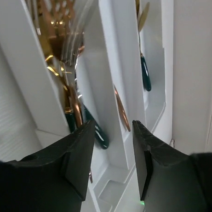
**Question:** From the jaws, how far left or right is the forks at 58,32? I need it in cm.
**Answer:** 4.1 cm to the left, approximately.

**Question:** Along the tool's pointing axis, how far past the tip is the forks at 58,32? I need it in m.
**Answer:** Around 0.049 m forward.

